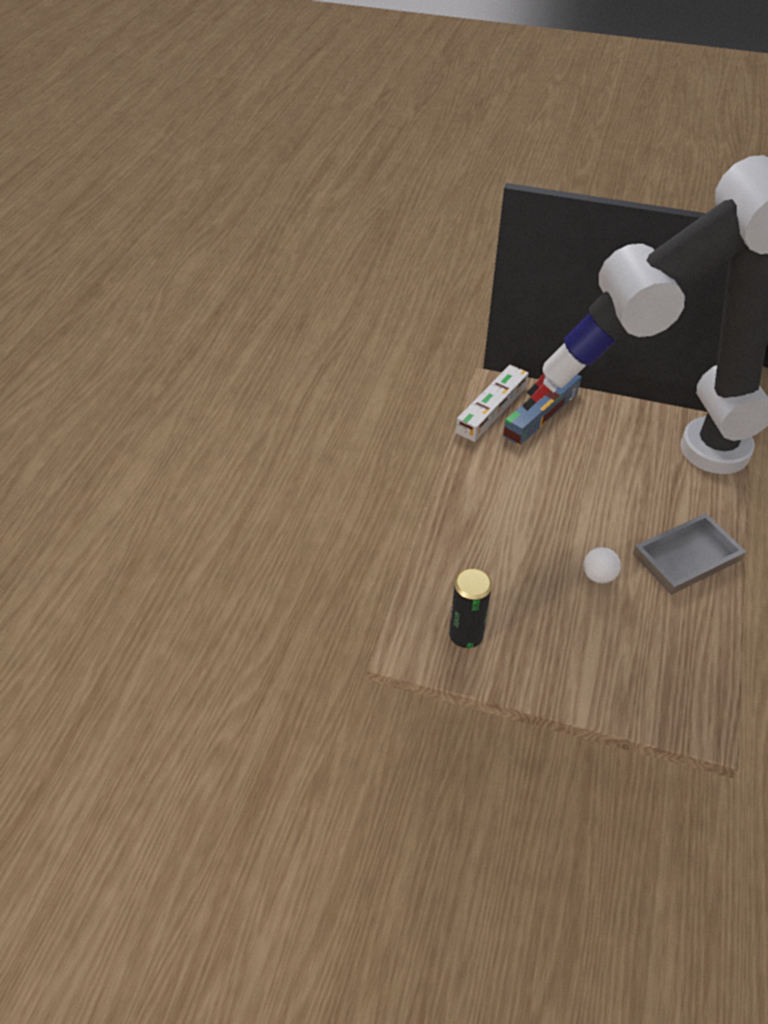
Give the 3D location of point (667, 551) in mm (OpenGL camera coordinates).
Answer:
(466, -65, -1439)

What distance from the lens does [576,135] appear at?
13.756ft

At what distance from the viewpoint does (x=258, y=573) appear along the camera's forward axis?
2.429m

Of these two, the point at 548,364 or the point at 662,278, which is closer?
the point at 662,278

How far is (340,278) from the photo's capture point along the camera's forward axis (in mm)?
3384

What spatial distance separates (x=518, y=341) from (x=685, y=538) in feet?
2.058

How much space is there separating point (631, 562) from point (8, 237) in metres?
3.120

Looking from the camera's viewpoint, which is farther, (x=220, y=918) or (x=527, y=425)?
(x=220, y=918)

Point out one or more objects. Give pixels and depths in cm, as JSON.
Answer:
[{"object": "ball", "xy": [602, 565], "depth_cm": 135.9}, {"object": "box", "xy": [491, 403], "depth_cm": 162.7}]

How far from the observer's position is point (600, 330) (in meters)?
1.309

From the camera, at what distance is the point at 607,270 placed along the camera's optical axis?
1298 millimetres

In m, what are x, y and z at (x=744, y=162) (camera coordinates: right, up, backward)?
(0.501, 0.486, -1.218)

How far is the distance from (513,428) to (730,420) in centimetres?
36.7

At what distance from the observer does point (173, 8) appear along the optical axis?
526.2cm

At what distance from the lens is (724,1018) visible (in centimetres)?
171.0

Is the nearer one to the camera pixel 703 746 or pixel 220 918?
pixel 703 746

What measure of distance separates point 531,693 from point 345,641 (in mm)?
1067

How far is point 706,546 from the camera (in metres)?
1.447
